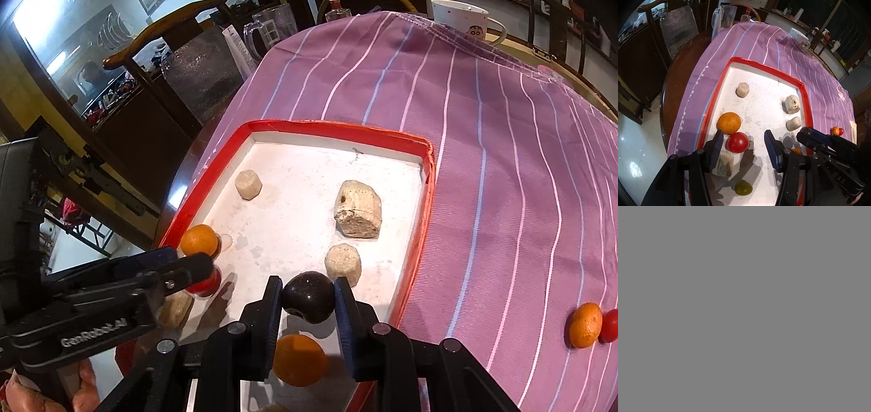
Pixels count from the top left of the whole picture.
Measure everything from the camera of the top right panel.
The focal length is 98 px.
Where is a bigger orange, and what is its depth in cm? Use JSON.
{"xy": [729, 122], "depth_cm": 13.4}
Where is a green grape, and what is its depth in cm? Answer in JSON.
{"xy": [743, 187], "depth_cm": 10.1}
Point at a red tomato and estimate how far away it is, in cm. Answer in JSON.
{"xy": [738, 142], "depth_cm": 12.5}
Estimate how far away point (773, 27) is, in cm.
26.8
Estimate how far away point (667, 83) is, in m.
0.19
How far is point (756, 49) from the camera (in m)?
0.23
